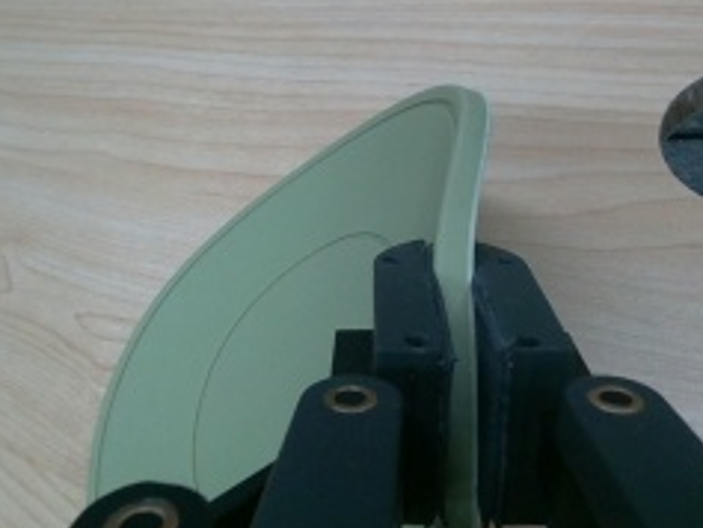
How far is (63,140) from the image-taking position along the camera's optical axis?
0.916 ft

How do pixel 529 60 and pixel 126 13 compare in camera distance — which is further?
pixel 126 13

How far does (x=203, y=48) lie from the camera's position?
27.6 cm

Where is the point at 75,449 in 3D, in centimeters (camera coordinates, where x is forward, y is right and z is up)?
(20.3, -8.4, -5.7)

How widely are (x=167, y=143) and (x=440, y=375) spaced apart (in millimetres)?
205

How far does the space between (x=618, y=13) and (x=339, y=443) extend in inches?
7.72

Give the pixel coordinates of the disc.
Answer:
(265,312)

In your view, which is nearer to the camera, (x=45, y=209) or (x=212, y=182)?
(x=212, y=182)

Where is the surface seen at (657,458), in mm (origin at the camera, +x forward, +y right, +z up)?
(60, 29, -19)

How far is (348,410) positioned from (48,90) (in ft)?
0.94

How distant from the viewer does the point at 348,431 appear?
0.07m

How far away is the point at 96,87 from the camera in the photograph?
0.29m

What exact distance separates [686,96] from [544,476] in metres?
0.15

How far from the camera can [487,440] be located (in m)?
0.08

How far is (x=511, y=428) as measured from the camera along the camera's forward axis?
0.254 ft

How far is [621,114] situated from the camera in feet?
0.62

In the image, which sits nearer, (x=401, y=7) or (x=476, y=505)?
(x=476, y=505)

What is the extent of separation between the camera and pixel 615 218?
0.17m
